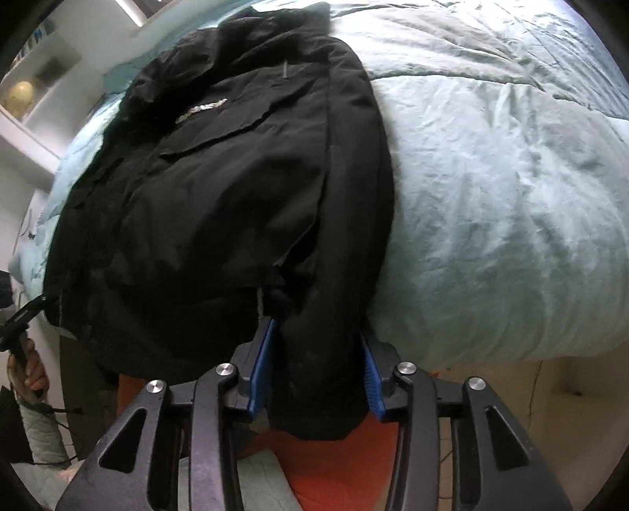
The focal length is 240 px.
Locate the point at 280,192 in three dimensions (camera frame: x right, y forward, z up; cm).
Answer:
(-1.7, 12.1, 3.6)

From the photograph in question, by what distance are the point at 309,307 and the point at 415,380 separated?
0.171 ft

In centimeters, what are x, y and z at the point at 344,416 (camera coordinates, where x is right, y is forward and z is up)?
(1.6, 9.9, -7.6)

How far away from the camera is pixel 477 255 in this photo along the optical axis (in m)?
0.094

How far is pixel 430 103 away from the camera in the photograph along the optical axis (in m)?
0.132

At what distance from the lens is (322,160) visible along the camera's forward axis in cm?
11.8

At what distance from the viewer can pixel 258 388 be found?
7.1 cm

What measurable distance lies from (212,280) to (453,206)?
0.134 meters

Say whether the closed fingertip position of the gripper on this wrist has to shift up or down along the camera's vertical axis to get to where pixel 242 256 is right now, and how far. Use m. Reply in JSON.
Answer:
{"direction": "up", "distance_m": 0.039}

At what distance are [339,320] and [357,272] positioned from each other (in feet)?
0.067

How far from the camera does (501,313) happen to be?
90mm

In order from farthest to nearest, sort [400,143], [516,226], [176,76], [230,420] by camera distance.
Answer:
[176,76] > [400,143] > [516,226] > [230,420]

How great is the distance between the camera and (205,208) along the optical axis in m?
0.127

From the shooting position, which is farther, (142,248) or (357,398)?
(142,248)

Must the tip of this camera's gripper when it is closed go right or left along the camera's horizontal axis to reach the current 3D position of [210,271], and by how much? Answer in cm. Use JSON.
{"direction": "left", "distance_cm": 5.9}

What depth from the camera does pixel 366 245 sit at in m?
0.100

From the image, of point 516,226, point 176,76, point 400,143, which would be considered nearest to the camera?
point 516,226

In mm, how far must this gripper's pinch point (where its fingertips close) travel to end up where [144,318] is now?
130

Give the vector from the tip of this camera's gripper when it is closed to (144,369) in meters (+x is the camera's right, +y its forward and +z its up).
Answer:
(-0.140, 0.019, -0.053)

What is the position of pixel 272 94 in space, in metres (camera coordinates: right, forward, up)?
(-0.035, 0.169, 0.142)

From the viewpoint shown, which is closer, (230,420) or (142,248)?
(230,420)

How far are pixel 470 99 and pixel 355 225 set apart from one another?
15.2 cm

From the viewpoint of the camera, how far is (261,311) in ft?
0.403

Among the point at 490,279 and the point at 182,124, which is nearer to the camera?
the point at 490,279

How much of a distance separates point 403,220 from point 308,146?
0.213 ft

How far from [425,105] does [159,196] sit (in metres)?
0.209

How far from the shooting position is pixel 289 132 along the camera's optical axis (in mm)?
134
